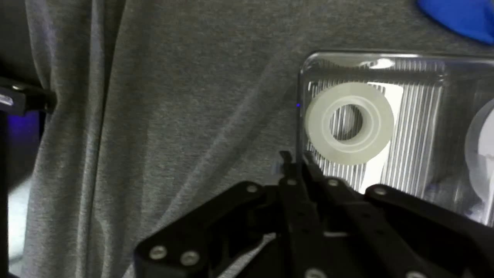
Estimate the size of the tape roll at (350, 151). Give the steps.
Actual size ≈ 5.8 cm
Opposite edges: (314, 146), (385, 98)
Size in pixels = √((385 - 314)² + (146 - 98)²) = 86 px
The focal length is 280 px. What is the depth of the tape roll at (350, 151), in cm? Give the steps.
Distance from the camera = focal length × actual size / size in pixels = 280 × 5.8 / 86 = 18.9 cm
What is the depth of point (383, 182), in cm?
22.0
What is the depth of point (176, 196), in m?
0.235
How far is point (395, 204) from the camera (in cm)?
11.2
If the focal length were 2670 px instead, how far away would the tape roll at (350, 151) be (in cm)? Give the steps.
Distance from the camera = focal length × actual size / size in pixels = 2670 × 5.8 / 86 = 180.1 cm
